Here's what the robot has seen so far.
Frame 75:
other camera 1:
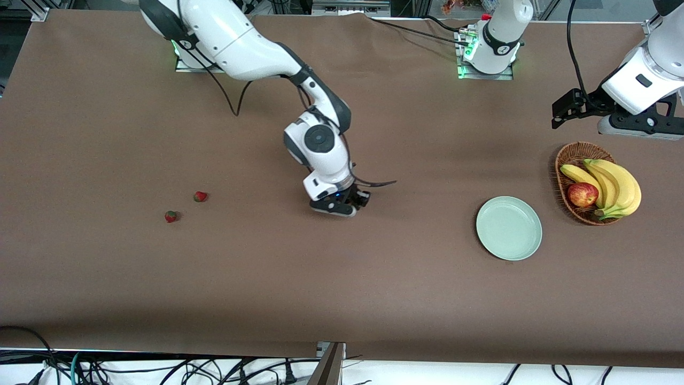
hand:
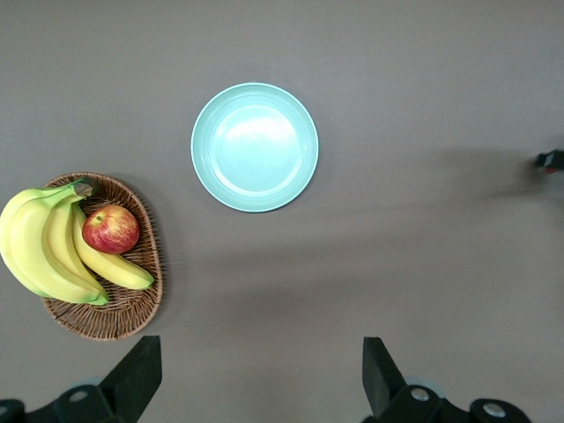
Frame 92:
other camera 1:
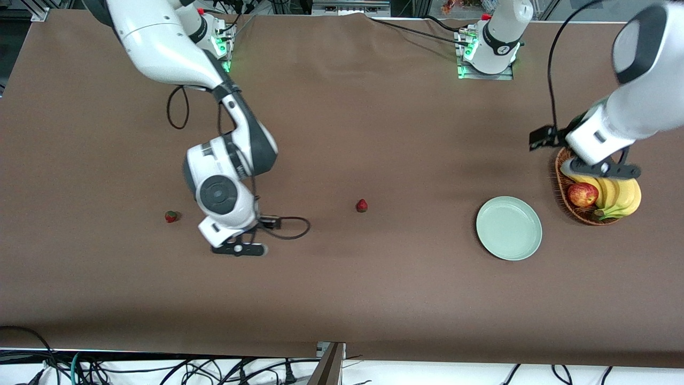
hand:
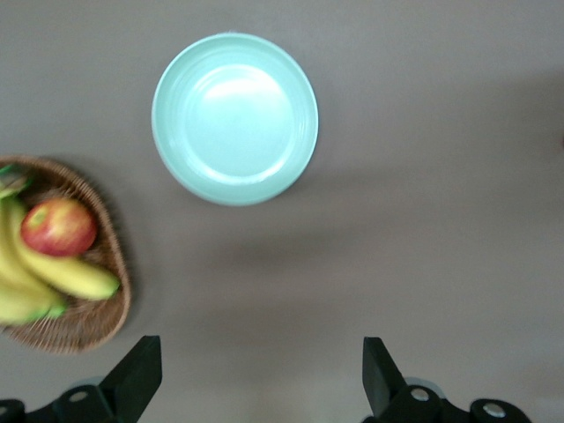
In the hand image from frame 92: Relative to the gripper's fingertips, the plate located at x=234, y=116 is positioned 0.052 m left, 0.161 m up and 0.273 m forward.
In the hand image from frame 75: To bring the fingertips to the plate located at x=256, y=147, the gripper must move 0.036 m left, 0.136 m up and 0.394 m forward.
